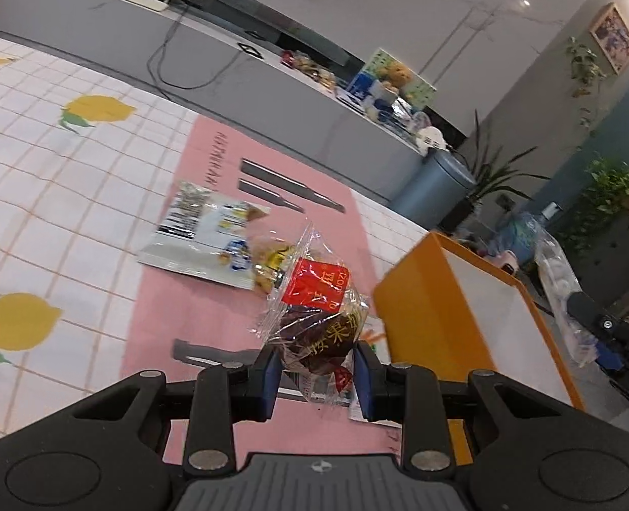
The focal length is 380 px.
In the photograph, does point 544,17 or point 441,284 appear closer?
point 441,284

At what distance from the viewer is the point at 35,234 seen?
0.247 m

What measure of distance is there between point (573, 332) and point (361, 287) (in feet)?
0.919

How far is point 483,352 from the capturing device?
29.6cm

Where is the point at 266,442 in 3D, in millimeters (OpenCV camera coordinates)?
(-36, 137, 252)

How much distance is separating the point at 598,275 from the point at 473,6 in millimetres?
2264

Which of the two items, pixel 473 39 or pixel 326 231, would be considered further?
pixel 473 39

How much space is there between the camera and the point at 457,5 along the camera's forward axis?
1398 mm

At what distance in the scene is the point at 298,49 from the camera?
158.4cm

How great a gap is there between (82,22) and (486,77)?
1909 millimetres

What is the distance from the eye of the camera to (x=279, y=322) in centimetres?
13.4

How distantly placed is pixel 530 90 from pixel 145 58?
1.937m

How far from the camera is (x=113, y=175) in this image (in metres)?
0.345

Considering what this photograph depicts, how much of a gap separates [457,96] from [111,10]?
5.491 ft

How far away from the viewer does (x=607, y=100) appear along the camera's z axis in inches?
67.19

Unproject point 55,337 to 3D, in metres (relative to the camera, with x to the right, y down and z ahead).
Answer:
(-0.178, 0.056, 0.211)

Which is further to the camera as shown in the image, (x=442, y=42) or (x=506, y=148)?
(x=506, y=148)

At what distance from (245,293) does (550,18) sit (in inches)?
83.54

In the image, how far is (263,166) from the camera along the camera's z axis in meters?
0.526

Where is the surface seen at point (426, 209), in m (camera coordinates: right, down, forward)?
(0.510, -0.209, 1.656)

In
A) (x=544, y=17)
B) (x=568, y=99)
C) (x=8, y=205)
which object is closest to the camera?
(x=8, y=205)

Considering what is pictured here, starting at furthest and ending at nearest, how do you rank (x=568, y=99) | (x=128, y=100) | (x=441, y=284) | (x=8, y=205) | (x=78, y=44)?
1. (x=568, y=99)
2. (x=78, y=44)
3. (x=128, y=100)
4. (x=441, y=284)
5. (x=8, y=205)

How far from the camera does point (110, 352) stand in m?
0.231
